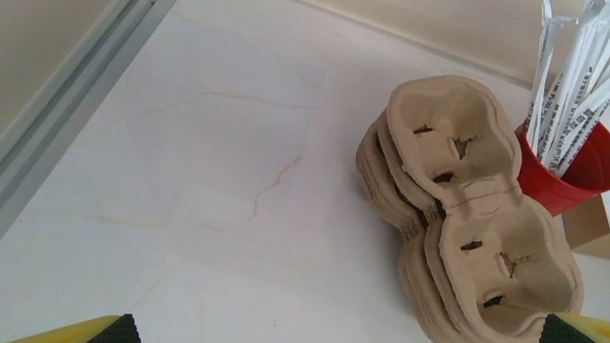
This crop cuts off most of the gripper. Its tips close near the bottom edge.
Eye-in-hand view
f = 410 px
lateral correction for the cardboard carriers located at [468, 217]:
Right
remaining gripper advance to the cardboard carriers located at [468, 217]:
19.4 cm
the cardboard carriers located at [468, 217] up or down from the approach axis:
Down
